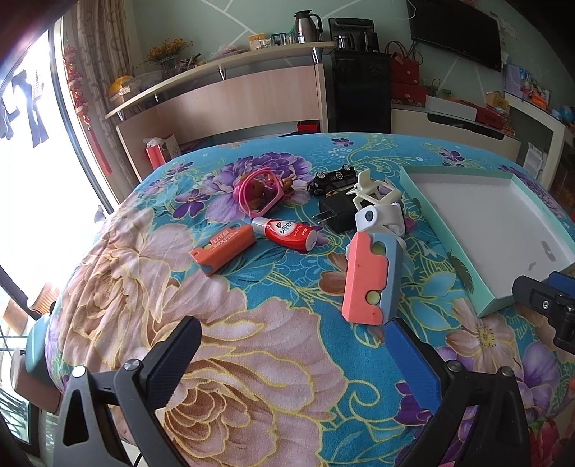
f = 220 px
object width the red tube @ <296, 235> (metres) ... 0.025
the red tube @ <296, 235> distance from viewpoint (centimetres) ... 21.4
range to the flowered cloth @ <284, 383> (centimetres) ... 13.8
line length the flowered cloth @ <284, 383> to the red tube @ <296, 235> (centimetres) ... 13.4
